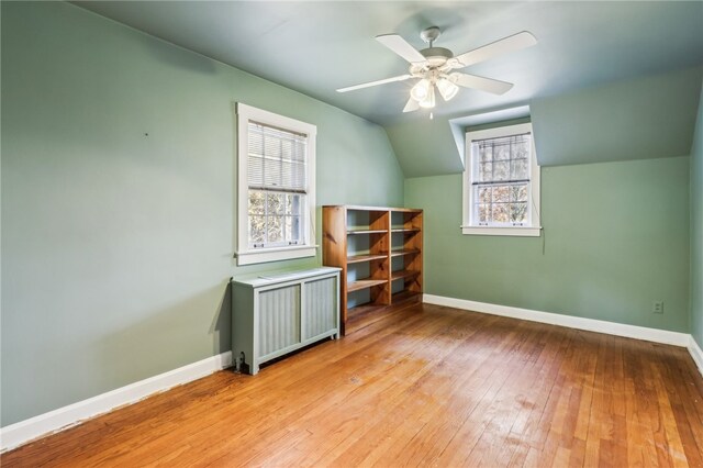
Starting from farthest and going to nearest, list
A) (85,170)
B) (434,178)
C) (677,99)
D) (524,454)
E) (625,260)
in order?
(434,178), (625,260), (677,99), (85,170), (524,454)

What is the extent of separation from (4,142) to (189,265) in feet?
4.40

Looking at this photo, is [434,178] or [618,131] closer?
[618,131]

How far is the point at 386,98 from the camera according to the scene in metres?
3.93

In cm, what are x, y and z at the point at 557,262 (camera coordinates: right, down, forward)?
(257, 35, 436)

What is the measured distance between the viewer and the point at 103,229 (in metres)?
2.40

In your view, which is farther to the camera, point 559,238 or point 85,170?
point 559,238

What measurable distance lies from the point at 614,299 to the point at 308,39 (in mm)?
4233

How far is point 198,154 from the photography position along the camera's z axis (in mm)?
2920

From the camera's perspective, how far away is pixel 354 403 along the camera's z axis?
2479 mm

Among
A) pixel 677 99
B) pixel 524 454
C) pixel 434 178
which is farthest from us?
pixel 434 178

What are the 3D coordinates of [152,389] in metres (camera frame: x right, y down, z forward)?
(-1.50, 1.17, 2.63)

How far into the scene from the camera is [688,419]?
2.29m

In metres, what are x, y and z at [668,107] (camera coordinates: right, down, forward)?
(3.05, -1.22, 3.37)

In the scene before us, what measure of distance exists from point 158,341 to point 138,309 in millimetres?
302

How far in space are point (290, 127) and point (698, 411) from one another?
4007mm

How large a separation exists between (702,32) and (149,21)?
3.85 m

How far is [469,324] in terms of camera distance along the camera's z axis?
14.2ft

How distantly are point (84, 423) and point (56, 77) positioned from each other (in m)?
2.21

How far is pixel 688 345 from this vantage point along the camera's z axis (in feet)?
11.7

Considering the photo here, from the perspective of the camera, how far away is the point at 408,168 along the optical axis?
5.47 m

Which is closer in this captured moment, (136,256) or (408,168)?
(136,256)

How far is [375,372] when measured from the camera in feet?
9.75
